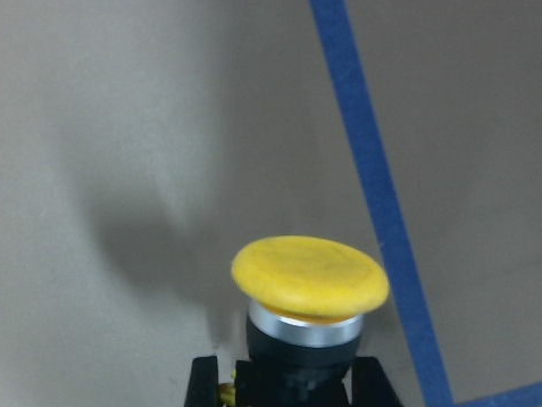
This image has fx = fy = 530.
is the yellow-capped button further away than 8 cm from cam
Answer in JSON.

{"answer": true}

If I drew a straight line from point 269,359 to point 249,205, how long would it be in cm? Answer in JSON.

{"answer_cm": 5.4}

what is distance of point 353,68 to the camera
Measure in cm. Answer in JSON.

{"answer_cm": 16.5}

